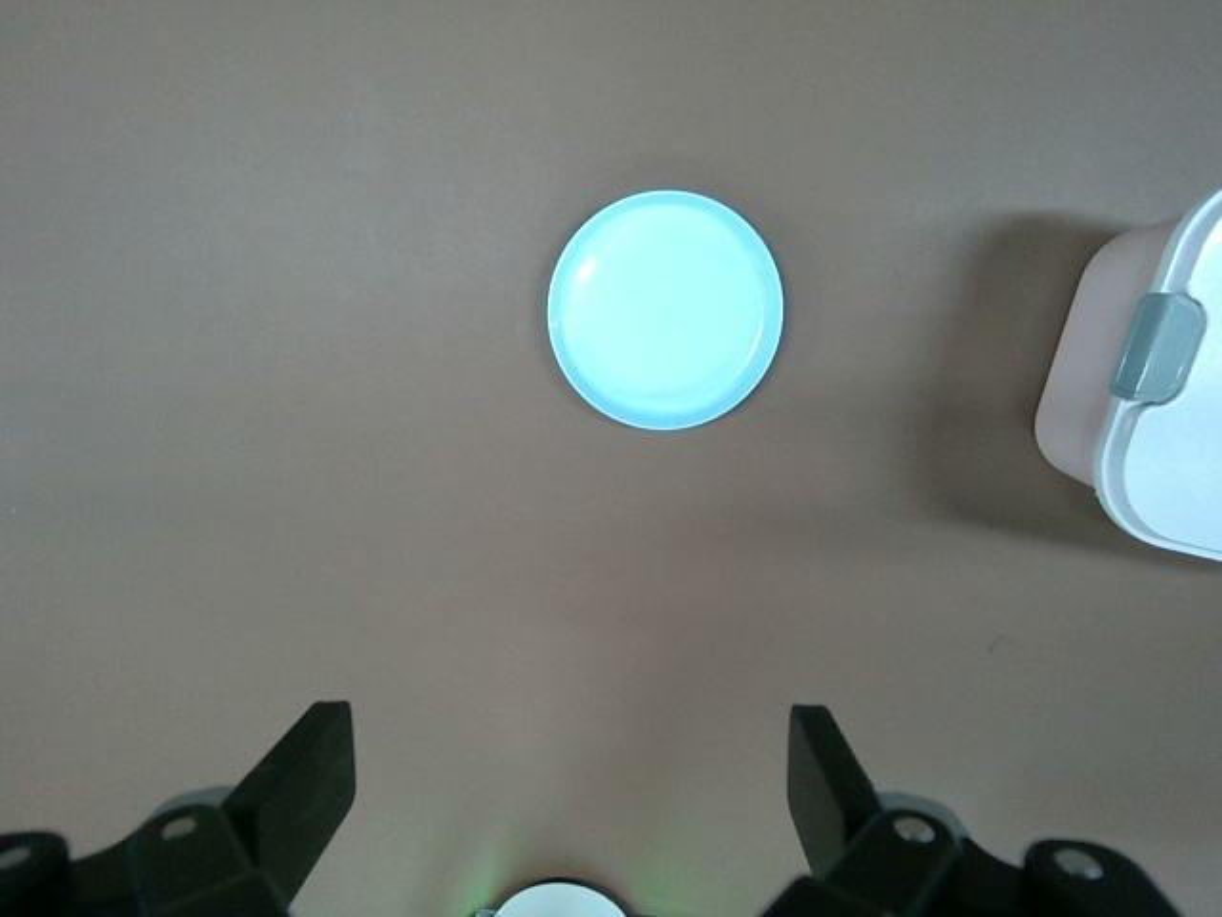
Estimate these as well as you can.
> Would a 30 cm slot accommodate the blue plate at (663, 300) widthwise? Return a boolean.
True
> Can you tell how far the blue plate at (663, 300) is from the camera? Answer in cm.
59.3
